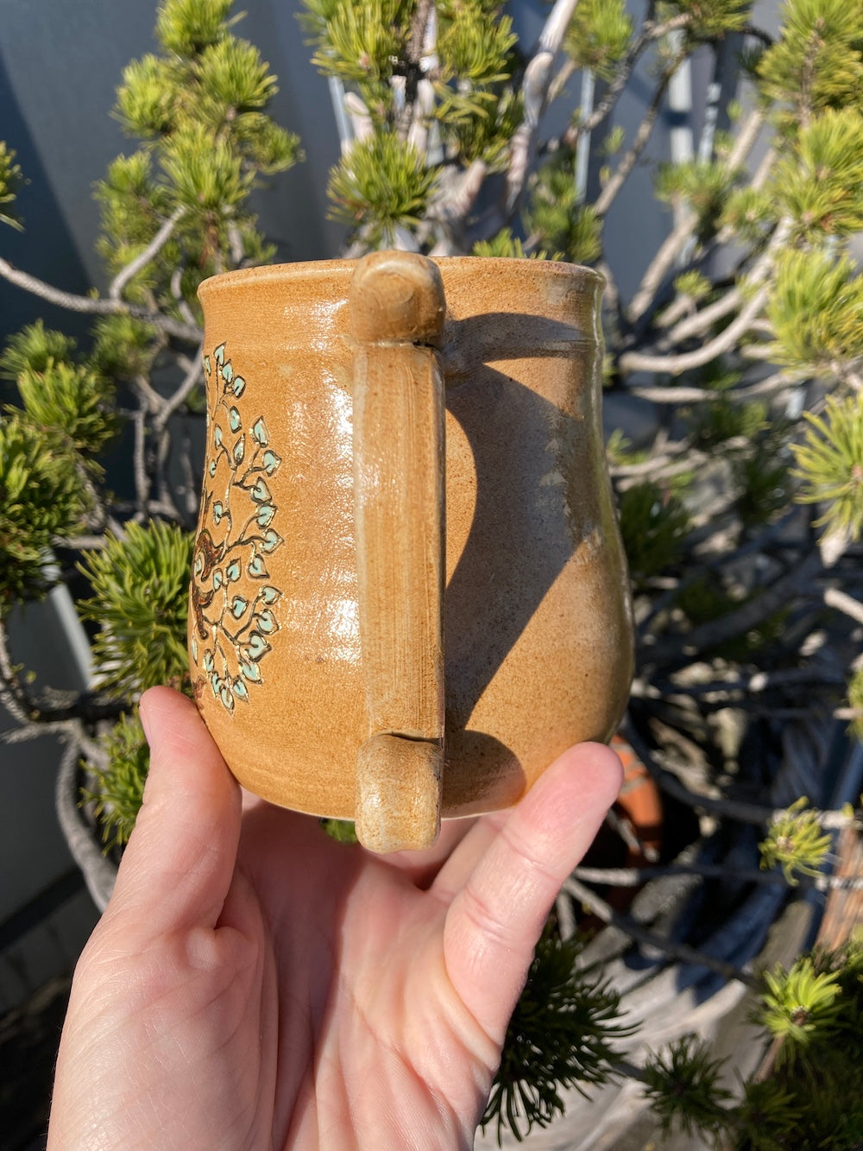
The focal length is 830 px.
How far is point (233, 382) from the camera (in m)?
0.180
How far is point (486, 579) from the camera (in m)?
0.172
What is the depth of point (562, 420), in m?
0.179
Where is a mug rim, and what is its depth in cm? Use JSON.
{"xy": [347, 266], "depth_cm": 15.6}
